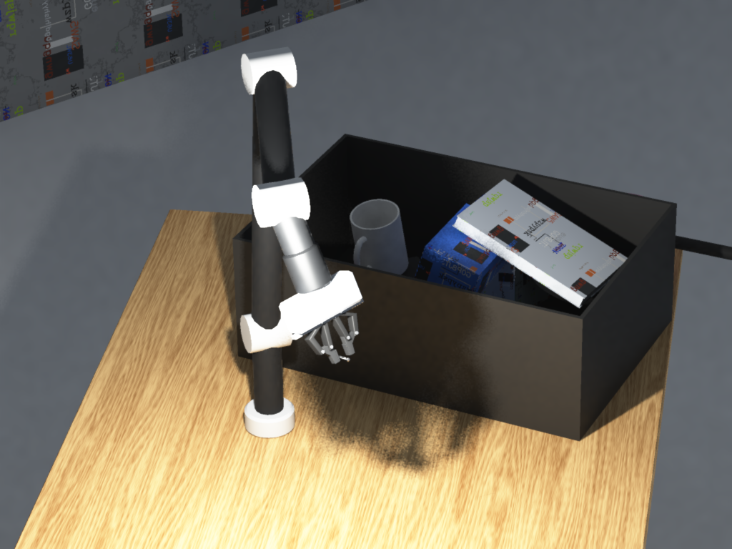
depth of the book seen at (540, 242)
Measure in metres.
About 4.44 metres
Camera-to-mug seen at (379, 236) range? Measure in metres.
About 4.52 metres
Using depth, how far is the mug seen at (379, 236) from the book seen at (540, 242)? Measure in metres.
About 0.27 metres
Taking the spot at (276, 116) as the closer one, how much farther is the spot at (665, 302)? Measure in metres.
About 0.66 metres
